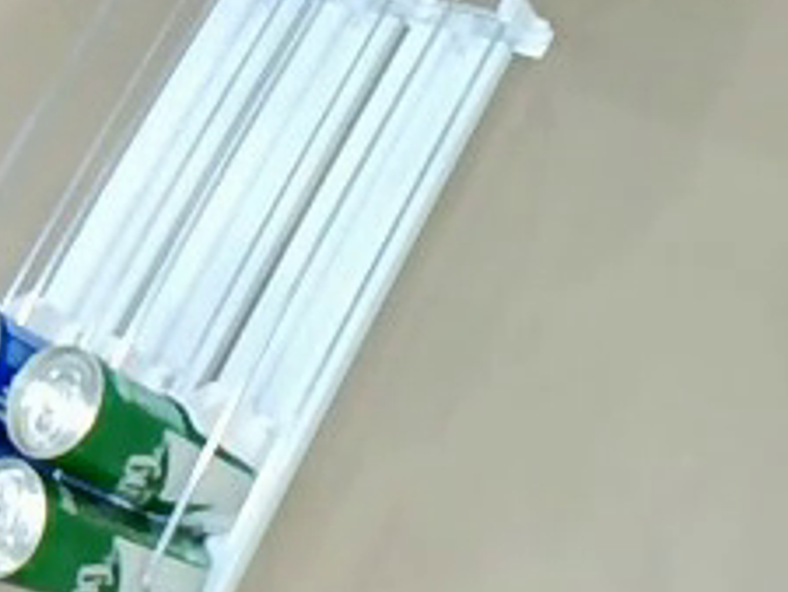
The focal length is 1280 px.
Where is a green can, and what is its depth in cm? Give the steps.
Pixel: (106, 432)
Opposite edges: (104, 490), (153, 393)
Apparent size = √((153 - 104)² + (490 - 393)²) = 109 px
Actual size ≈ 4.8 cm
Distance from the camera = focal length × actual size / apparent size = 1280 × 4.8 / 109 = 56.4 cm
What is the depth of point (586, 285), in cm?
61.6
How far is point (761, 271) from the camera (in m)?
0.591
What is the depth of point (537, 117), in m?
0.664
